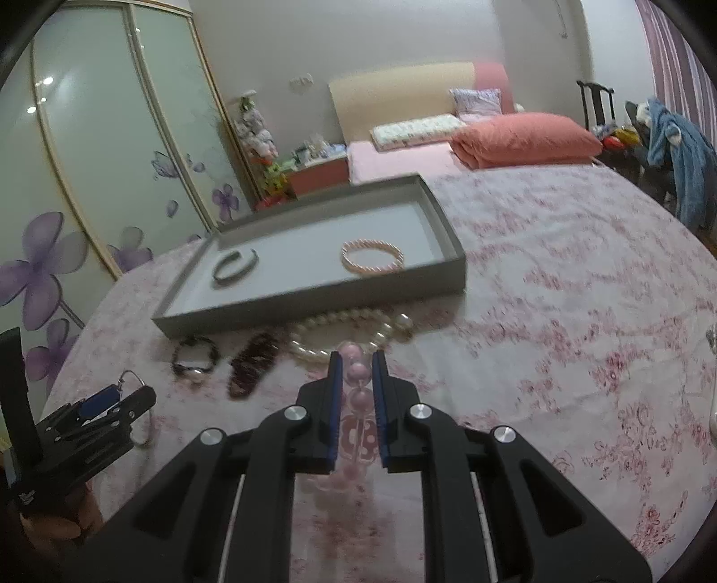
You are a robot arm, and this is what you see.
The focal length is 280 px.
* **gray tray (x, y):** (313, 309)
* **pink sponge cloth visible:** Nope.
* **range to the silver cuff:** 35 cm.
